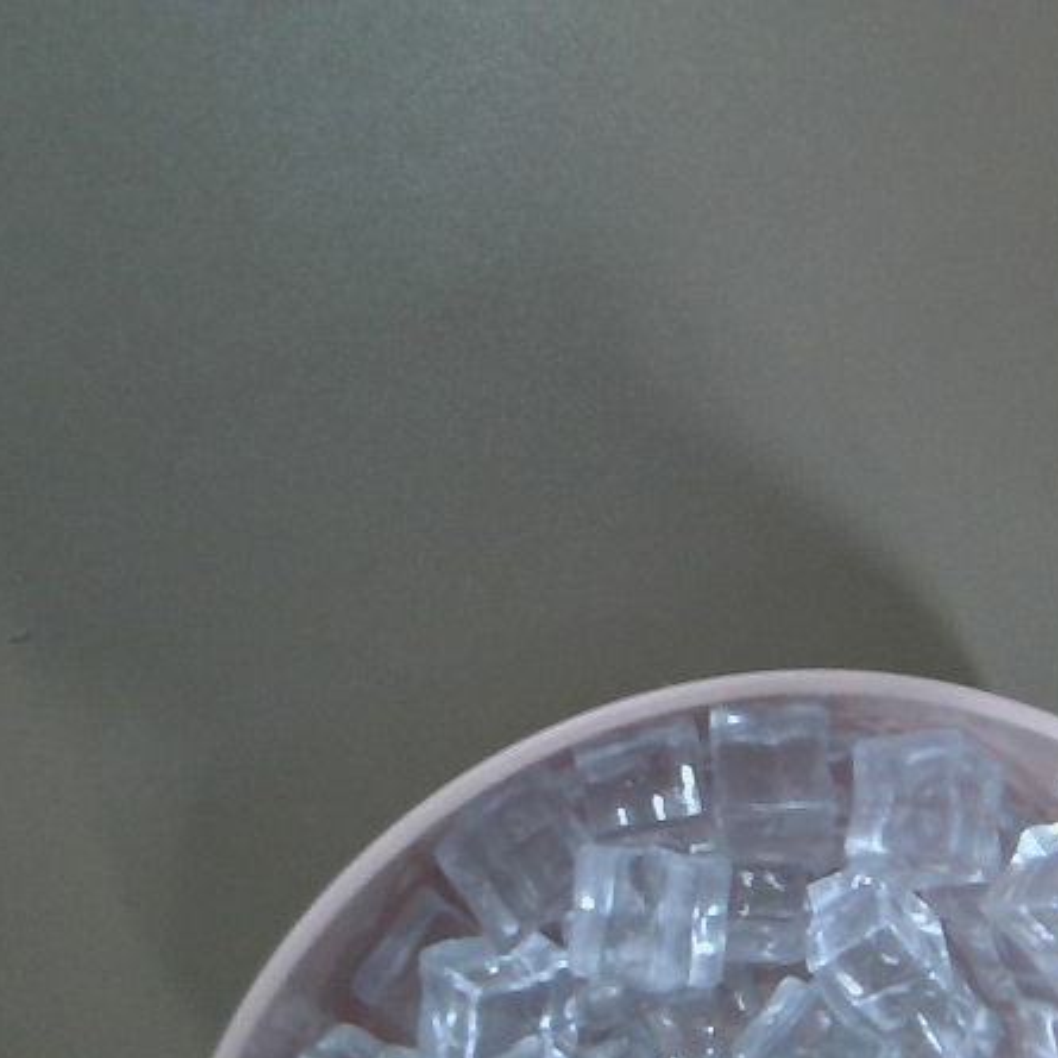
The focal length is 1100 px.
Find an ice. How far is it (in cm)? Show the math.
Position in the image: (652, 904)
Edge pixels: (572, 913), (723, 925)
Size in pixels = sqrt((723 - 572)**2 + (925 - 913)**2) = 151 px
Actual size ~ 2.8 cm
Depth = focal length * actual size / size in pixels = 1100 * 2.8 / 151 = 20.4 cm
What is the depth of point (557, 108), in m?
0.258
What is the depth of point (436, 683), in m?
0.261
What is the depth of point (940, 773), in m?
0.194
